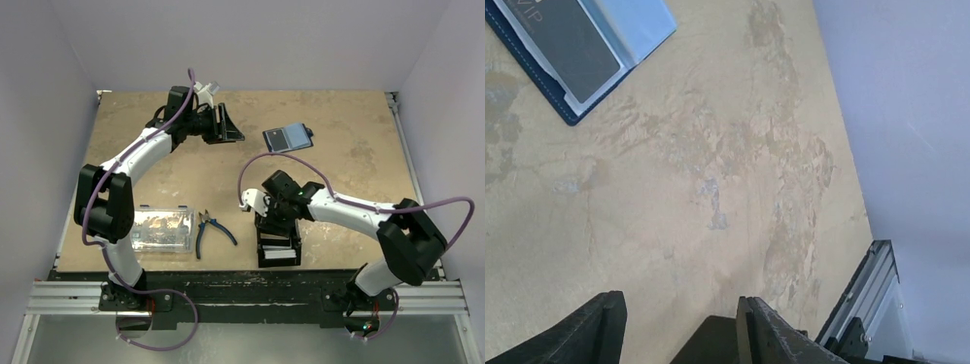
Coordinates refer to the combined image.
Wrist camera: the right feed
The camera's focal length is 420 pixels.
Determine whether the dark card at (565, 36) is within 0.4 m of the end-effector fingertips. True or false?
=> true
